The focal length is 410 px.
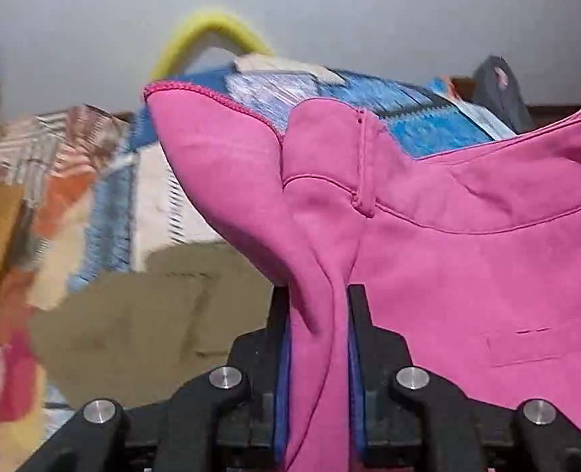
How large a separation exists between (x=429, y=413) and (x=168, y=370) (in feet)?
1.068

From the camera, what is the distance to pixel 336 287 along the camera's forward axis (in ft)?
0.377

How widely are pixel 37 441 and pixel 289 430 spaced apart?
348 millimetres

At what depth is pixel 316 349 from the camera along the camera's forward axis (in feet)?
0.339

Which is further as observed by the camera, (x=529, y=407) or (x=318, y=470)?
(x=318, y=470)

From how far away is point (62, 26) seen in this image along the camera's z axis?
117.1cm

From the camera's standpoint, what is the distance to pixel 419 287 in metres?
0.131

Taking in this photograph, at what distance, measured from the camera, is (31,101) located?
1.317 m

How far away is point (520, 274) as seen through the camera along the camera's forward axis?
0.502ft

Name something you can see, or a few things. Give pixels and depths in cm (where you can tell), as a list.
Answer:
- welt pocket (567, 334): 14.3 cm
- pink pants (487, 246)

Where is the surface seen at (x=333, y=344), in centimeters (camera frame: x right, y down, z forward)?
(1.1, 2.9, 10.6)

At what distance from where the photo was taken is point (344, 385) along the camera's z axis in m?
0.102

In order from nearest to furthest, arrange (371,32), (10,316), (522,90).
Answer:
(10,316) → (371,32) → (522,90)

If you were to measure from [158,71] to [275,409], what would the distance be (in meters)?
1.521

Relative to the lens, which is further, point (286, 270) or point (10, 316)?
point (10, 316)

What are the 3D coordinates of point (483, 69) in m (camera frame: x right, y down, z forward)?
(0.847, -0.722, 1.563)

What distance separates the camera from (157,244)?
0.504 m

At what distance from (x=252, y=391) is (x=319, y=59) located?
1.584 metres
